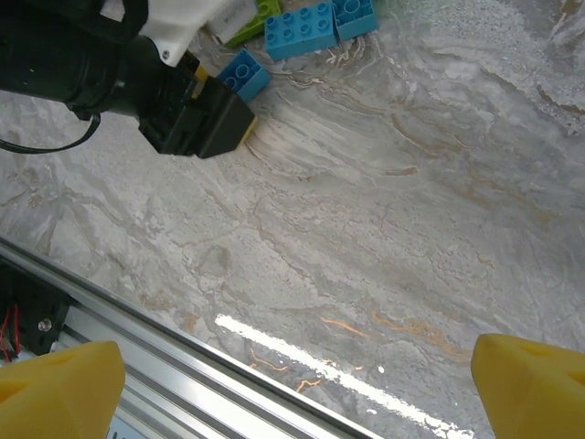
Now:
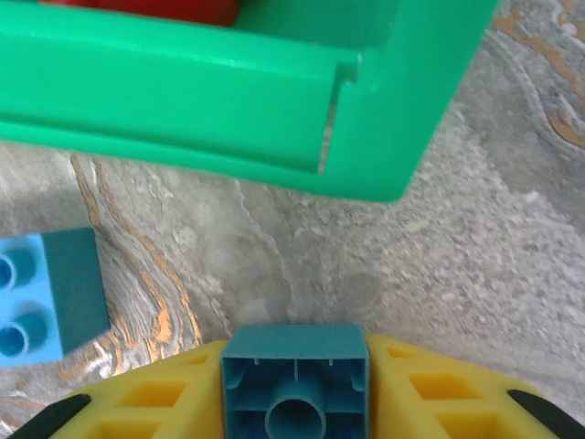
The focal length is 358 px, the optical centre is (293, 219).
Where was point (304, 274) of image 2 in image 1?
[405, 24]
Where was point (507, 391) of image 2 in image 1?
on the gripper
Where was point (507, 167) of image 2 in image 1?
out of view
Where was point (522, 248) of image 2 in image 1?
[480, 9]
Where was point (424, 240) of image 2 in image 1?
[446, 11]
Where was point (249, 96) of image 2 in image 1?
out of view
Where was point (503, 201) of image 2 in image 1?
out of view
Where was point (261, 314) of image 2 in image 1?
[389, 38]
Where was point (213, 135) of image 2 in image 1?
out of view
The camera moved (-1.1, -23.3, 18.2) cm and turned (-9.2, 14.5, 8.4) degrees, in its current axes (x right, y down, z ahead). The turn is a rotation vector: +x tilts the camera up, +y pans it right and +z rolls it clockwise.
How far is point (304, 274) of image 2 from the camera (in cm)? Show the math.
Match in image 1: (405, 24)
Lens distortion: small
Without the rotation = (405, 24) rotated by (9.2, -14.5, -8.4) degrees = (282, -58)
Shift in y = -58 − 274 = -332 px
Pixels from centre = -58 − 219 = -277 px
Depth = (focal length × move down − pixels from centre × move ahead) / shift = (358 × (-23.3) − (-277) × 18.2) / (-332) = (-8341.4 − (-5041.4)) / (-332) = -3300 / (-332) = 9.9 cm
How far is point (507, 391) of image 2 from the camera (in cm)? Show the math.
Match in image 1: it moves with the camera, so can't triangulate
Depth by eye ≈ 6.2 cm
